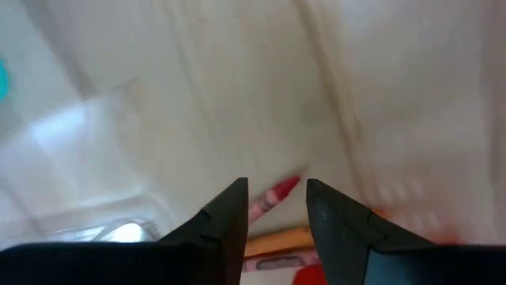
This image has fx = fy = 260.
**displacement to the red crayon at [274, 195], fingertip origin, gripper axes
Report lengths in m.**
I can touch the red crayon at [274, 195] with my fingertips by moving 0.000 m left, 0.013 m down and 0.017 m forward.

